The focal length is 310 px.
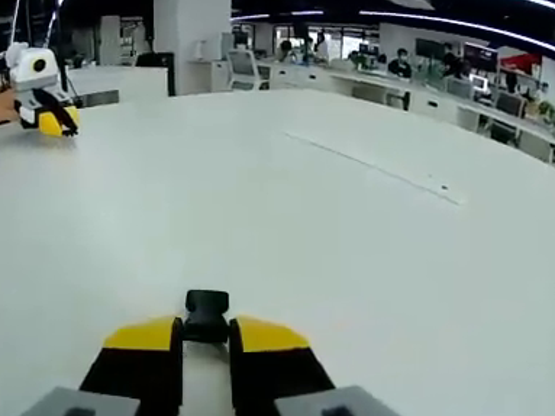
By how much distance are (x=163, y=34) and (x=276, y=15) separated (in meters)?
2.211

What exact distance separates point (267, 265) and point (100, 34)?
19.989 feet

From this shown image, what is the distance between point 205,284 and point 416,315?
0.419ft

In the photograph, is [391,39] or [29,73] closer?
[29,73]

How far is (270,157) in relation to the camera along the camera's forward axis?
375 millimetres

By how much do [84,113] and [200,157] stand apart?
41.4cm

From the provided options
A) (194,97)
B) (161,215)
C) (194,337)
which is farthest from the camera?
(194,97)

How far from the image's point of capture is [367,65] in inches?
169.77

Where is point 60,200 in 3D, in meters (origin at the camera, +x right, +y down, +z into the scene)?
(-0.192, -0.004, 0.224)

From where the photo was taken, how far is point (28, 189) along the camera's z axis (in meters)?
0.231

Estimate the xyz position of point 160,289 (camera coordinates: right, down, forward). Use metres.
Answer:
(-0.064, 0.047, 0.159)

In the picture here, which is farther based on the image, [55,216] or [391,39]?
[391,39]

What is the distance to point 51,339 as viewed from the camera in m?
0.109

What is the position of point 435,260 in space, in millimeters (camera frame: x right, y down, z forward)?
(125, 41, 214)

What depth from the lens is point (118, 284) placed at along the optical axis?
154mm

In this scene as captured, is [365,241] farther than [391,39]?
No

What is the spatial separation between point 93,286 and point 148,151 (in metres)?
0.248

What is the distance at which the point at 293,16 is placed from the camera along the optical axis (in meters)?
5.039

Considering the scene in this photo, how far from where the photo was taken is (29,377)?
8.7 centimetres

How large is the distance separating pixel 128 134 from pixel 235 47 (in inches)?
173.73

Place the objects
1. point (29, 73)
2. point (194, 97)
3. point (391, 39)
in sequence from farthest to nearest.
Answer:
point (391, 39) > point (194, 97) > point (29, 73)

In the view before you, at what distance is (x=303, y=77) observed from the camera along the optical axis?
9.631 feet

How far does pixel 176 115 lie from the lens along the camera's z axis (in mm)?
556
